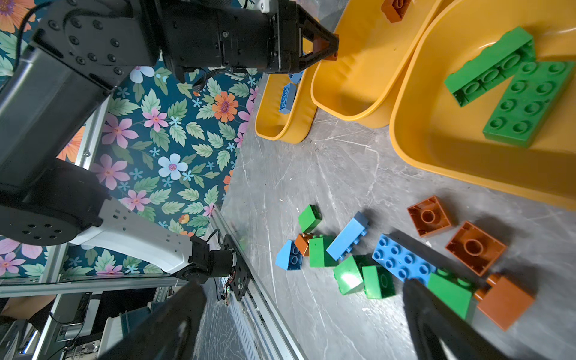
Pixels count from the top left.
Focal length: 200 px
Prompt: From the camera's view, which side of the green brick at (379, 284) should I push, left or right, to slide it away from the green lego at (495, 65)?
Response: right

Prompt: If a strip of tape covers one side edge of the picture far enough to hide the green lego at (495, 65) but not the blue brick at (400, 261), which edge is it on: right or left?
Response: right

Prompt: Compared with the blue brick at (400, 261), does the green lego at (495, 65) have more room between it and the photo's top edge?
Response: no

